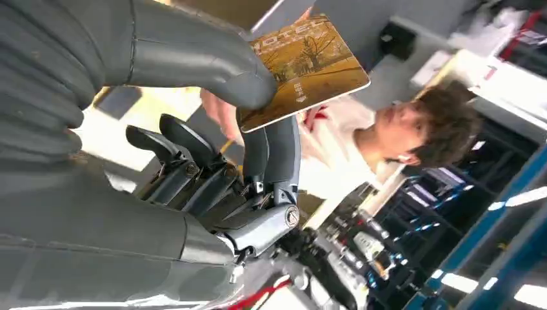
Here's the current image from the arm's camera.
Q: Tell me how far into the scene the surface at column 329, row 289 sits, measured from the camera. I need it in feet.
A: It's roughly 5.4 ft from the lens.
Q: What's the range from the camera to the surface at column 310, row 244 (feet)?
A: Somewhere near 6.4 ft.
Q: How far is the surface at column 284, row 256 from me, looking through this camera (feet)?
A: Maybe 5.8 ft.
Q: Could you work out the distance between the surface at column 284, row 256 and the surface at column 310, row 244 (feet)?
A: They're about 0.9 ft apart.
